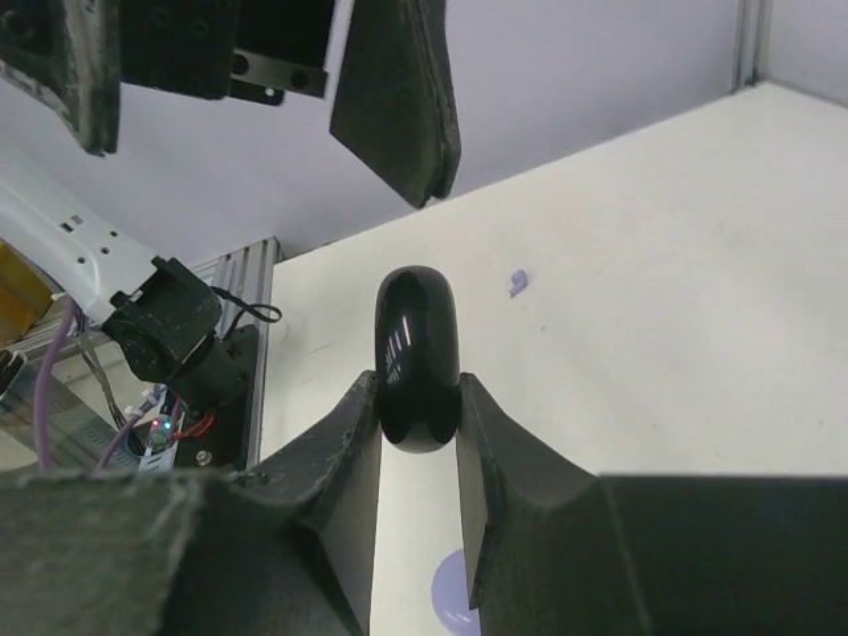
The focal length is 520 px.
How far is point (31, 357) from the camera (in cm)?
71.7
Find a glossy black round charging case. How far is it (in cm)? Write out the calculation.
Location: (418, 347)
Endpoints: (415, 265), (420, 452)
Size in the image = √((420 - 415)² + (452 - 265)²) = 187 px
True size ≈ 4.9 cm
Distance from the camera = focal length × true size / size in the image = 520 × 4.9 / 187 = 13.6 cm
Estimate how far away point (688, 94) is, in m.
0.747
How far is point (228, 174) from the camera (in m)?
0.698
